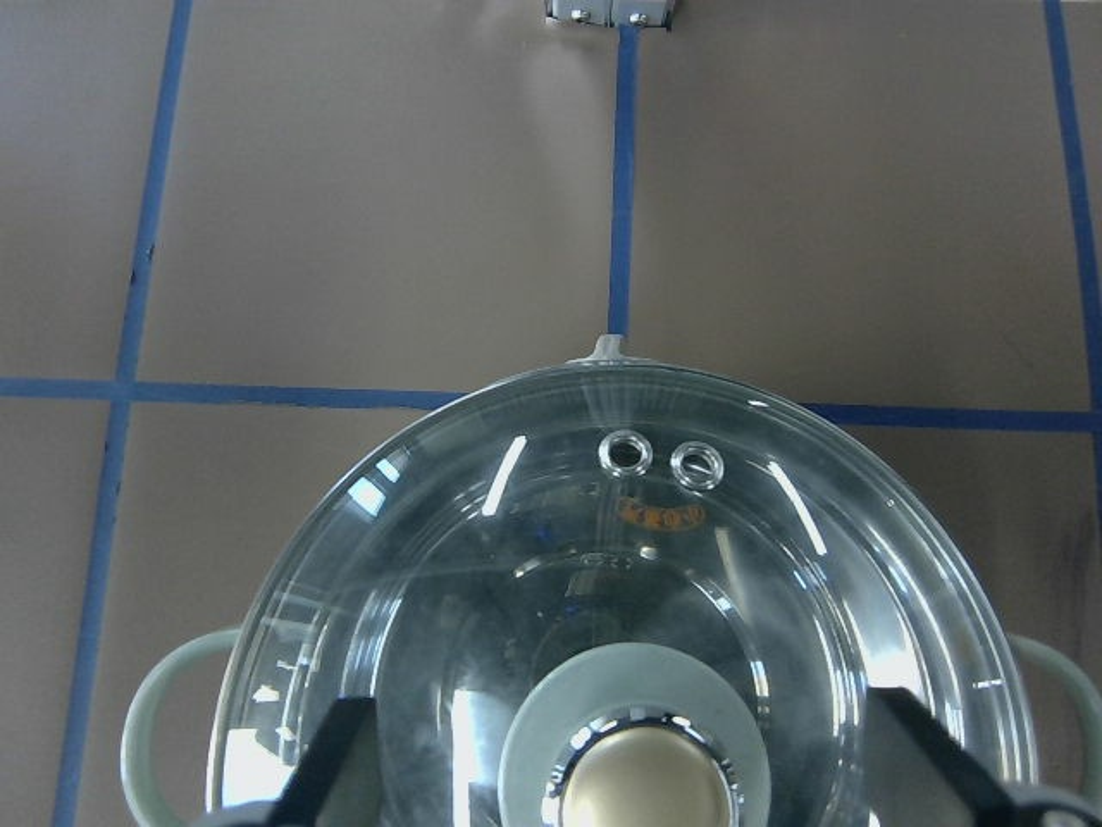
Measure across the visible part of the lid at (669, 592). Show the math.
True size ≈ 21.9 cm
Edge pixels: (260, 592), (980, 592)
Size in pixels = 980 - 260 = 720 px
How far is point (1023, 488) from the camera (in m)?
0.385
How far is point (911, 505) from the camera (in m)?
0.248
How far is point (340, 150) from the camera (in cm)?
41.8
